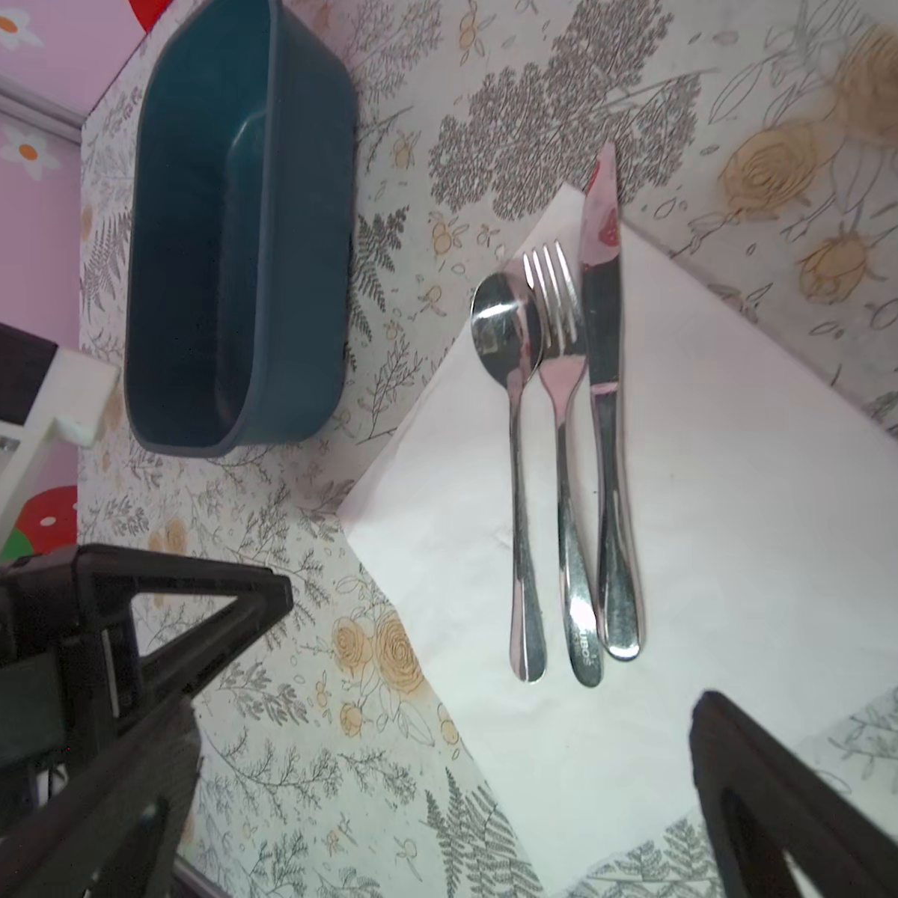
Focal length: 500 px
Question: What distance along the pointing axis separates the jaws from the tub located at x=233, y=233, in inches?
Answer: About 13.3 in, forward only.

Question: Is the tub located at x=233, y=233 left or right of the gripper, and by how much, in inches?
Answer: 6.0 in to the left to line up with the tub located at x=233, y=233.

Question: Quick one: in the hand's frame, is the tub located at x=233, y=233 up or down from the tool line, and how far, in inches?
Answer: The up/down offset of the tub located at x=233, y=233 from the tool axis, in the tool frame, is 1.8 in up.

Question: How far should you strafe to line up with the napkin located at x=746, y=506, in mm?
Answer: Should be 103 mm to the right.

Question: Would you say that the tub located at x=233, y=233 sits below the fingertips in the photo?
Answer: No.

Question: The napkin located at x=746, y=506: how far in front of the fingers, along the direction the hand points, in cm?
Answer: 7.9 cm ahead.

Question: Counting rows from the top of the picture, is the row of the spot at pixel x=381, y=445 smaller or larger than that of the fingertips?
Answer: The row number is smaller for the spot at pixel x=381, y=445.

